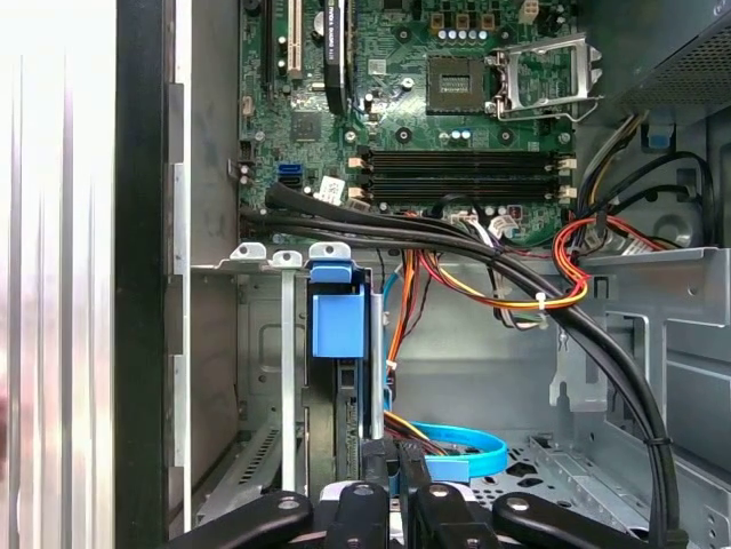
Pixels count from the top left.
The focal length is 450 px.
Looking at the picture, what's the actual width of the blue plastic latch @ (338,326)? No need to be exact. Side to side, the width of the blue plastic latch @ (338,326) is about 2 centimetres.
